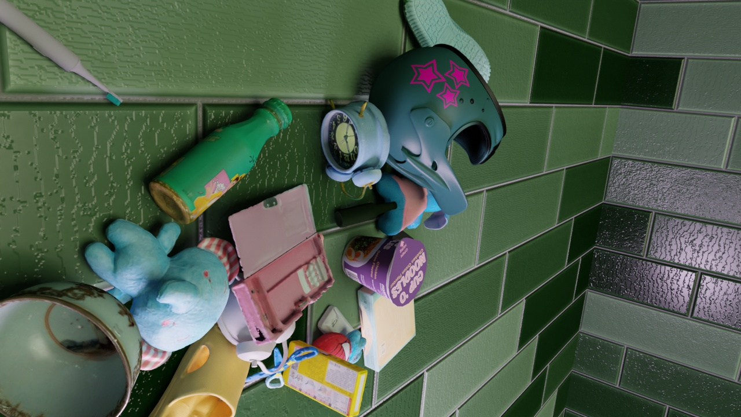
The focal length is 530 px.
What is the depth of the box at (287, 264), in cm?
76.7
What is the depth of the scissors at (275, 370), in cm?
85.5
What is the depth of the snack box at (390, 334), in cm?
110.8
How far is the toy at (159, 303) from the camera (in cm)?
62.9
